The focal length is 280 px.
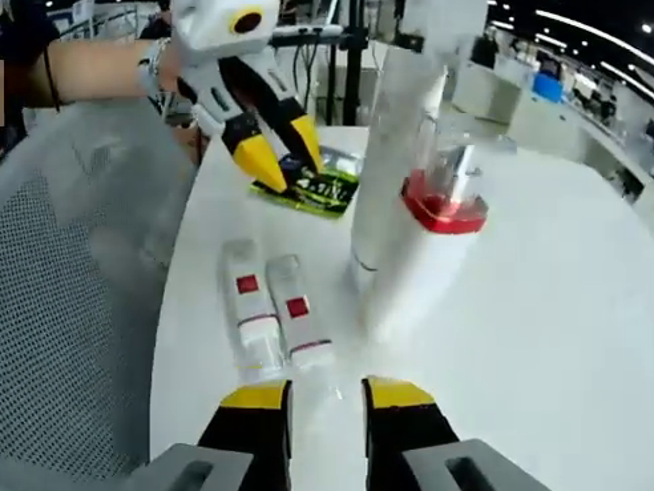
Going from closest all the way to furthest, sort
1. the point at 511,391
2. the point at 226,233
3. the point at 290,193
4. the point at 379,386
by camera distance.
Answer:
1. the point at 379,386
2. the point at 511,391
3. the point at 226,233
4. the point at 290,193

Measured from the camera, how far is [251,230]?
280mm

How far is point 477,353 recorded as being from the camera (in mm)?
198

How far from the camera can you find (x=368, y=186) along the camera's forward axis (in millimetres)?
181

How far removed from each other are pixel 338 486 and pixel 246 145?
0.238 m

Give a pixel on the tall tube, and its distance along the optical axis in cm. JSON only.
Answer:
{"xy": [400, 141], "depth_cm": 13.9}

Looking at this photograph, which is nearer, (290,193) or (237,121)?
(237,121)

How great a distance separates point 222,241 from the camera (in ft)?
0.877

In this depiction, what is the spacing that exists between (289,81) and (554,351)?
1.174 ft

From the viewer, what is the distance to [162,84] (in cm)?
20.6

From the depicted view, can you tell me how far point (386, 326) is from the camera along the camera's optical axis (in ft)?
0.609

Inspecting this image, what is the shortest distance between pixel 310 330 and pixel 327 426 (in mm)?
67

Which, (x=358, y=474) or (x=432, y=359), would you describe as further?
(x=432, y=359)

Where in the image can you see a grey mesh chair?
(32, 302)

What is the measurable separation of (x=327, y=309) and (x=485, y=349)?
0.465ft

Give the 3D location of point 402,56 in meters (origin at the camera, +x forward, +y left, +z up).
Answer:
(0.123, -0.040, 0.102)

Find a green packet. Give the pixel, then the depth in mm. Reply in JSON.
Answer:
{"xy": [323, 190], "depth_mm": 331}

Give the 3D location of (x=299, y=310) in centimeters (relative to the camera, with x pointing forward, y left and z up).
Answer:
(18.6, 1.9, -4.4)

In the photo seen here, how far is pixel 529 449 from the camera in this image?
133 mm

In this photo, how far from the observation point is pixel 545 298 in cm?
24.0
